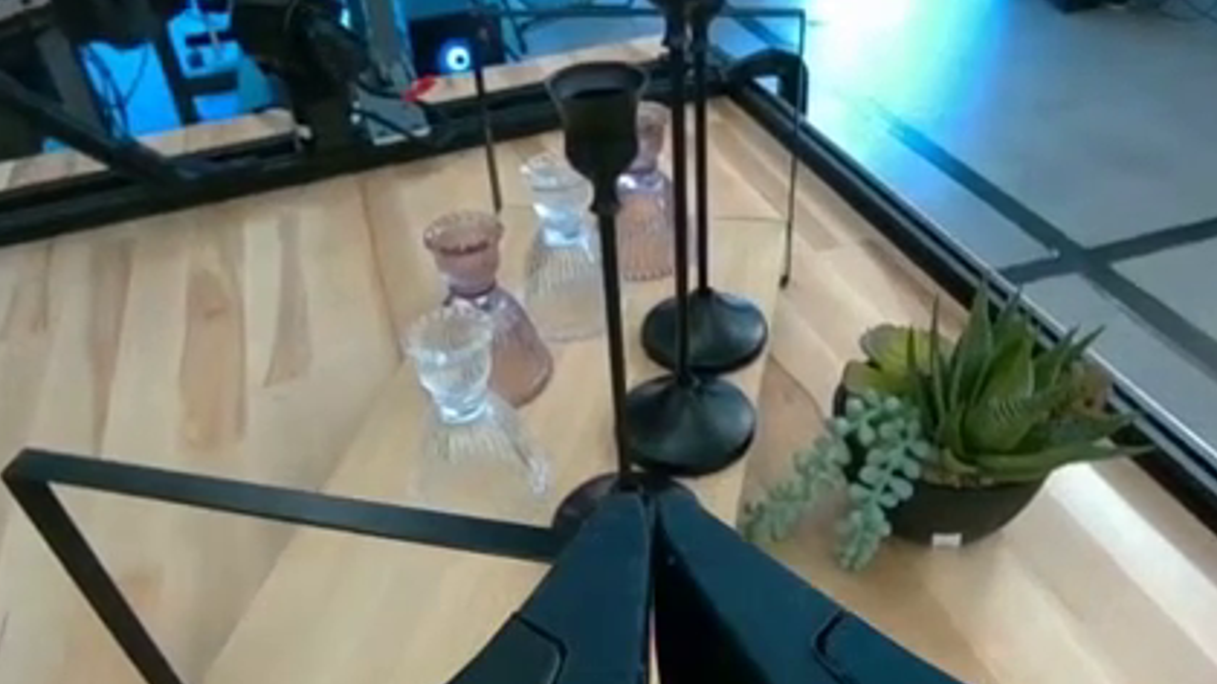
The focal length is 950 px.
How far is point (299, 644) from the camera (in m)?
0.385
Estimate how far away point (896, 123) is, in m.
2.687
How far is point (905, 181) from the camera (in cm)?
243.3
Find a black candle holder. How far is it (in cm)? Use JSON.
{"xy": [725, 337], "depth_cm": 49.7}
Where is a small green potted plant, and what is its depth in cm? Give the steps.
Position in the image: (975, 410)
Opposite edges: (769, 490), (1098, 370)
Apparent size = sqrt((1098 - 769)^2 + (490 - 370)^2) = 350 px
Real size: about 15.4 cm
Depth = focal length * real size / apparent size = 950 * 15.4 / 350 = 41.8 cm
